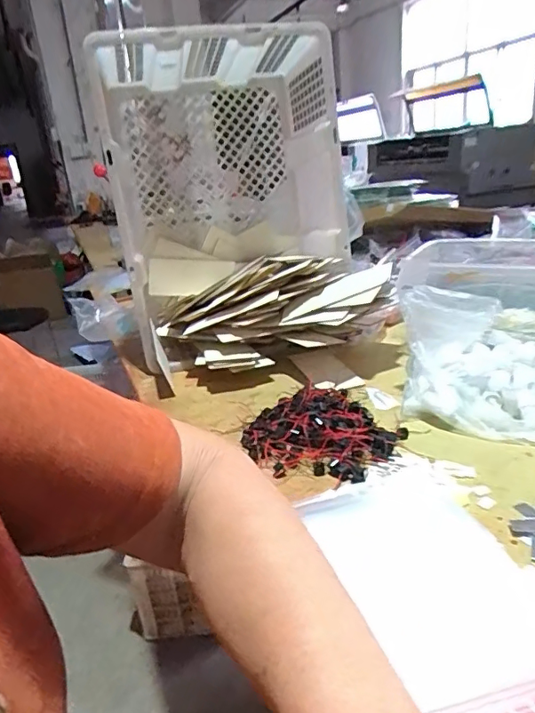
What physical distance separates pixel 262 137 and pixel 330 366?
0.478m

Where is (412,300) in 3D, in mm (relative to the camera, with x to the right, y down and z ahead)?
(182, -71, 646)

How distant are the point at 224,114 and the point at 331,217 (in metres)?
0.284

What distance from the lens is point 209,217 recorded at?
94.8 cm

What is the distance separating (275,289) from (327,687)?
60.2 centimetres

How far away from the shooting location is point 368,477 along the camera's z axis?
490mm

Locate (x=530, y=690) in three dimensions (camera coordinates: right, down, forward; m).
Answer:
(0.138, 0.176, 0.271)

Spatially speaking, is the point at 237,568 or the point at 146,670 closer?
the point at 237,568

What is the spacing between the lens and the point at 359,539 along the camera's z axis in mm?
429

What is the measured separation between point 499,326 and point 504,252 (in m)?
0.209

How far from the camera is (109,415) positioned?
11.46 inches

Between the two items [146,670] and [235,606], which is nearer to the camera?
[235,606]

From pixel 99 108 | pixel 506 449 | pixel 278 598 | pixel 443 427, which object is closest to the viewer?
pixel 278 598

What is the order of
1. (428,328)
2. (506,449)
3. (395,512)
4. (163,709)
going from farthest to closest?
(163,709), (428,328), (506,449), (395,512)

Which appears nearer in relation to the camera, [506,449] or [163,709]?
[506,449]

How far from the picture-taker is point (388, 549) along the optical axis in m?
0.416

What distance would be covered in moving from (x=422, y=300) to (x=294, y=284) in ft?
0.677

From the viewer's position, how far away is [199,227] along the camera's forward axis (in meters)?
0.967

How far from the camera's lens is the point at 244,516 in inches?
11.38

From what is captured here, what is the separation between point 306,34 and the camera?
2.601ft

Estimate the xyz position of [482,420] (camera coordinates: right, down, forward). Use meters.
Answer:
(0.237, 0.070, 0.569)

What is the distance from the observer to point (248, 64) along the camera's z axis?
843mm

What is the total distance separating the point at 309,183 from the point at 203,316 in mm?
337
